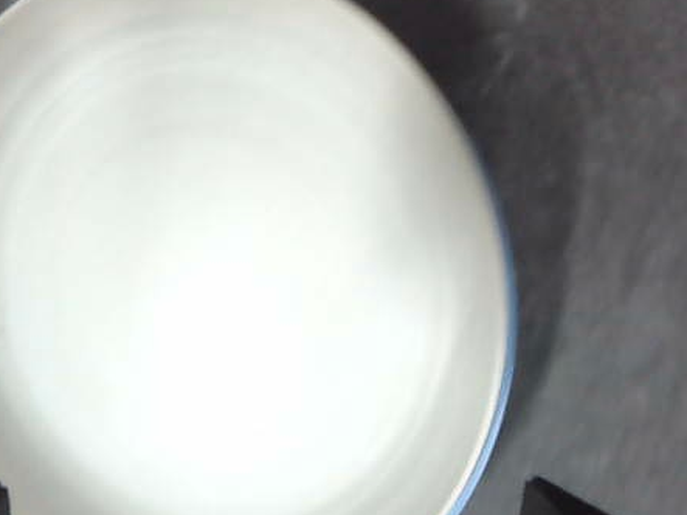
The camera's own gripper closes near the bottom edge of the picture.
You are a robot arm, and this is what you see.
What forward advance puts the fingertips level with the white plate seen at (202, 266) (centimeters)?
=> Something like 12.9 centimetres.
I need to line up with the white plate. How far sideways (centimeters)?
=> My estimate is 2.2 centimetres left.
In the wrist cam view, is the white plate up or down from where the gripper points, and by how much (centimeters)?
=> Go 0.7 centimetres up.
